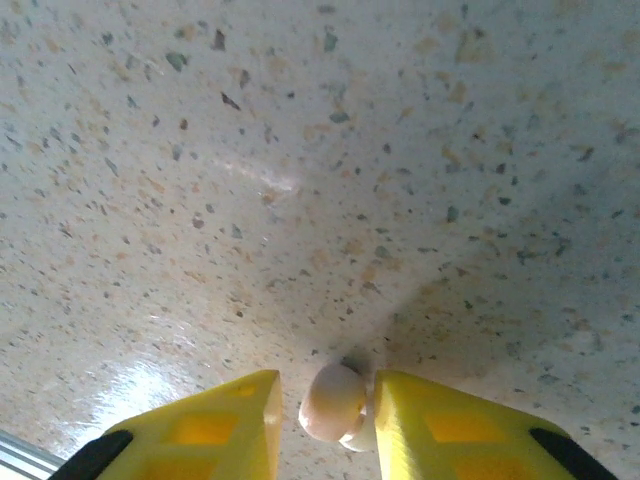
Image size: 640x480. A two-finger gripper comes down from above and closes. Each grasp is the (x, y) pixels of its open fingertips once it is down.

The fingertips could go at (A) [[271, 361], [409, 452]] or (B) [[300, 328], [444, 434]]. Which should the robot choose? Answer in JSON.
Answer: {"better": "A", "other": "slips"}

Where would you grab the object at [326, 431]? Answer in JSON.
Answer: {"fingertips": [[276, 334], [403, 466]]}

